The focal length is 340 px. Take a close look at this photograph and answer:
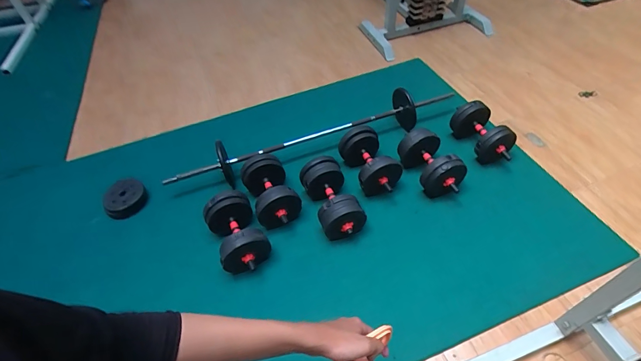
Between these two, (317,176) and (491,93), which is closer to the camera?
(317,176)

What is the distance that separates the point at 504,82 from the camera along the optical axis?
181.1 cm

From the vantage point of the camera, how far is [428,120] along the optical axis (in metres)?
1.71

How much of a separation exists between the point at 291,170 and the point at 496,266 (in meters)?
0.97

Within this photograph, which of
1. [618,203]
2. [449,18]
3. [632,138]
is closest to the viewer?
[618,203]

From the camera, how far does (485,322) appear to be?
4.184ft

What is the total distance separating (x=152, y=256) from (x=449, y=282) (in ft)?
4.35

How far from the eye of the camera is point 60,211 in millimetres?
1646

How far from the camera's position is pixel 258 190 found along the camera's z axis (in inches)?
59.98

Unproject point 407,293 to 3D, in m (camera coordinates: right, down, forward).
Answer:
(0.361, 0.471, 1.433)

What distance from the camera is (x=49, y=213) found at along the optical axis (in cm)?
166.1

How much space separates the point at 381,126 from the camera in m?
1.72

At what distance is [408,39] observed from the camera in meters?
2.08

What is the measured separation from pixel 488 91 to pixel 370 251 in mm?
1056

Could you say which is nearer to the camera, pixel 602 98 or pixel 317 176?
pixel 317 176

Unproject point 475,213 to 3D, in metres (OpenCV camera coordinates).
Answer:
(0.650, 0.136, 1.439)

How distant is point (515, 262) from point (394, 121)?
0.81 metres

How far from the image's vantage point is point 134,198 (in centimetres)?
156.5

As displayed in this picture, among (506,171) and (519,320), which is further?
(506,171)

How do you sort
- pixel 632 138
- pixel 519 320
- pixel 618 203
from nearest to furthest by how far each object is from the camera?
pixel 519 320 < pixel 618 203 < pixel 632 138

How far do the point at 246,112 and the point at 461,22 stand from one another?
1397 mm

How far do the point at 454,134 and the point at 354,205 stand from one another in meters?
0.67

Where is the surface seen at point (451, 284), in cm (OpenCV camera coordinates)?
(53.4, 42.3, 139.8)
